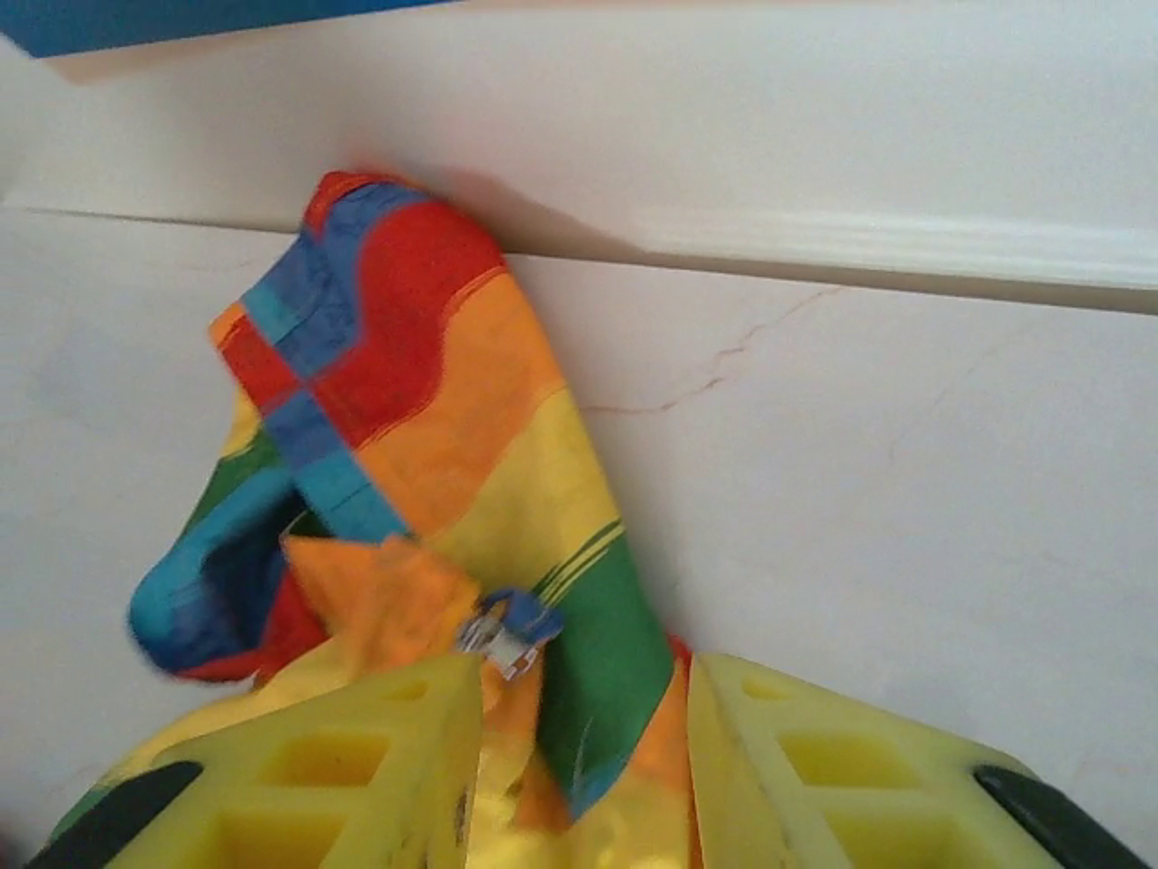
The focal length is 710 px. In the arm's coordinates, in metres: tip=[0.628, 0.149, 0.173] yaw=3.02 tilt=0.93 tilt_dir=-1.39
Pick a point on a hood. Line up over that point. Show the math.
Hood: at (398, 362)
Spot straight below the gripper: (764, 716)
Gap right in the picture: about -0.137 m
Gap up in the picture: about 0.143 m
Picture right, in the arm's axes = (cos(yaw), sin(yaw)) = (cos(3.02), sin(3.02)) = (-0.993, 0.121)
Picture up, in the arm's axes = (-sin(yaw), cos(yaw)) = (-0.121, -0.993)
Move = gap right * picture right + gap up * picture up = -0.137 * (-0.993, 0.121) + 0.143 * (-0.121, -0.993) = (0.119, -0.159) m
Goal = tip + move = (0.628, 0.149) + (0.119, -0.159) = (0.747, -0.010) m
Distance to move = sqrt(0.119^2 + (-0.159)^2) = 0.199 m
Lined up already (within 0.02 m)? 0.199 >= 0.02, so no
